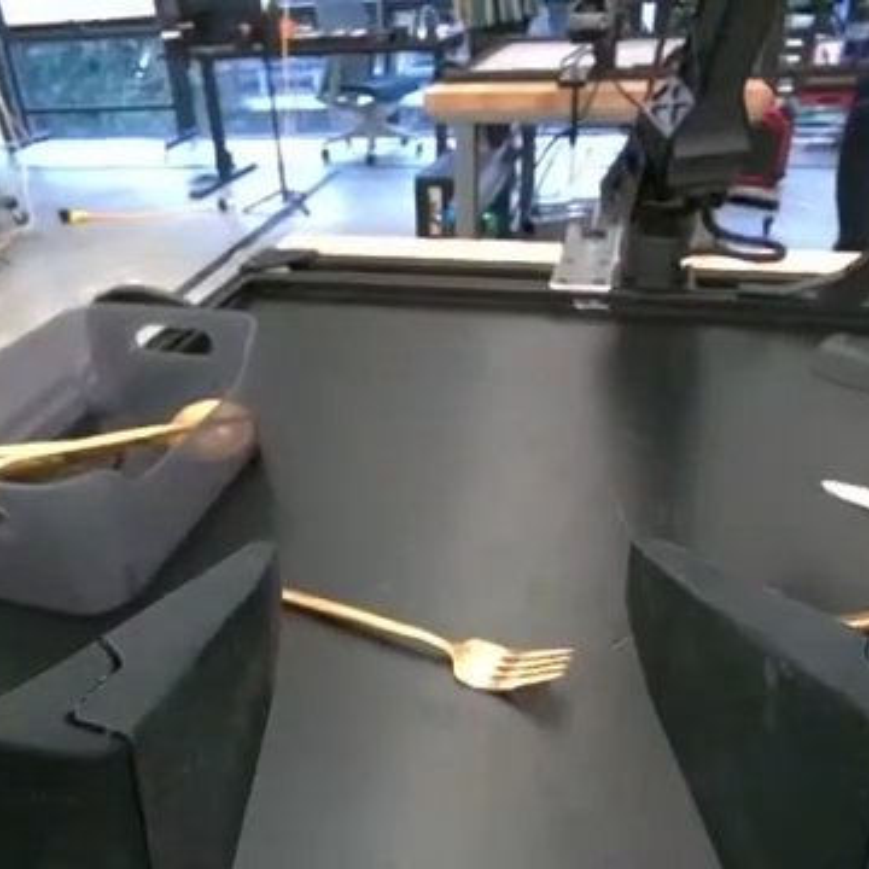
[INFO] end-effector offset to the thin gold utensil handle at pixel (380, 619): left by 1.3 centimetres / down by 14.1 centimetres / forward by 21.0 centimetres
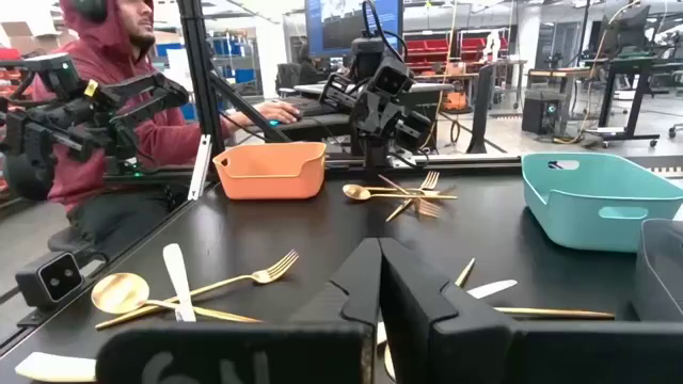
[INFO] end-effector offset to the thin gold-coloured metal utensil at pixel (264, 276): left by 11.2 centimetres / down by 18.0 centimetres / forward by 25.1 centimetres
